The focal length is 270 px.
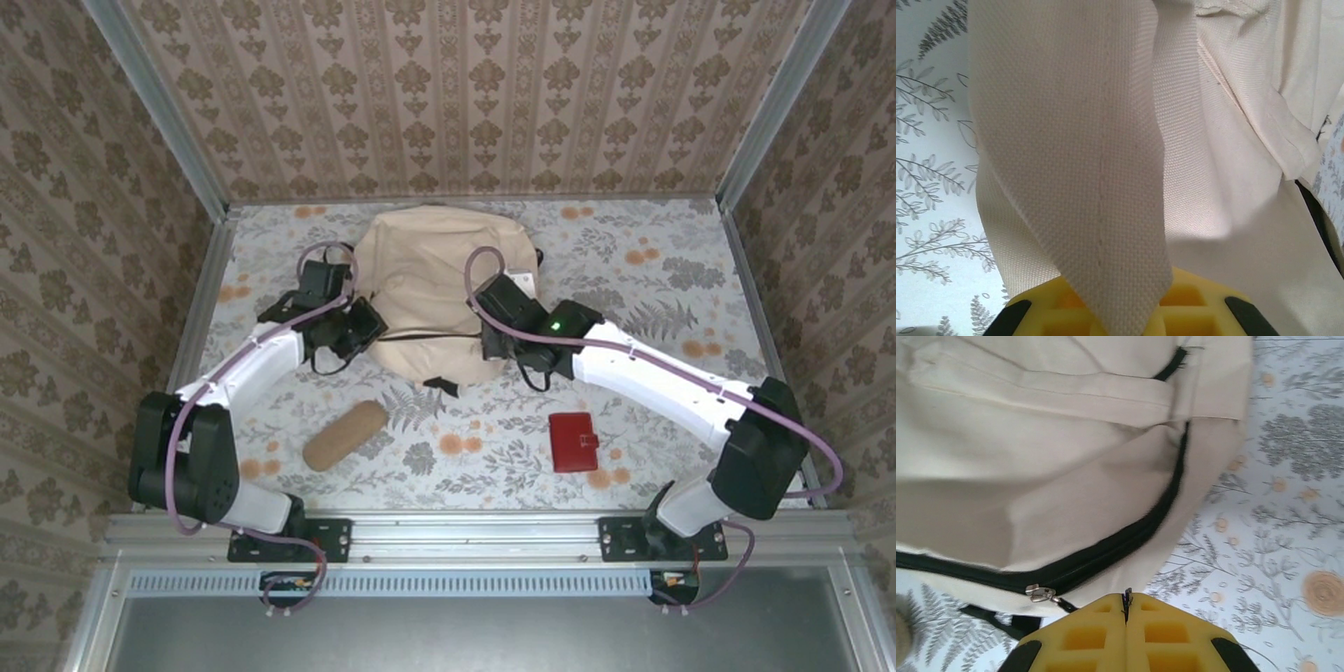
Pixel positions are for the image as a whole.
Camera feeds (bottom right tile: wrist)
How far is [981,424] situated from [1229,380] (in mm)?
222

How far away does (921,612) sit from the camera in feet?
0.891

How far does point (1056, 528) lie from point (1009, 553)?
0.112 ft

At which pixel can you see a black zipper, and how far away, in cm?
(1172, 486), 21.5 cm

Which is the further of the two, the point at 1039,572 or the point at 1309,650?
the point at 1309,650

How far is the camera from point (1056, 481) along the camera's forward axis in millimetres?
205

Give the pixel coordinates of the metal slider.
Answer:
(1039, 592)

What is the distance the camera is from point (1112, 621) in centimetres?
7.2

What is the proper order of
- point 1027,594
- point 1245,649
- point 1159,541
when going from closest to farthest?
point 1027,594, point 1159,541, point 1245,649

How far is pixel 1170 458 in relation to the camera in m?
0.231

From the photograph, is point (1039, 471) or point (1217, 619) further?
point (1217, 619)

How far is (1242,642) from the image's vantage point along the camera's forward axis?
0.240 meters

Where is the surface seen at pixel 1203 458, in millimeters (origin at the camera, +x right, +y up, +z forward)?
(70, 38, 233)

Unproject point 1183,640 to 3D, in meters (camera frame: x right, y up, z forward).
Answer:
(0.016, -0.036, 0.071)

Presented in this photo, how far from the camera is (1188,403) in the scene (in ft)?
0.796

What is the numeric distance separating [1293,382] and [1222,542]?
190 millimetres

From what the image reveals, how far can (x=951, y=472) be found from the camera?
0.210 meters

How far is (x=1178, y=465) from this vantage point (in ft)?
0.729
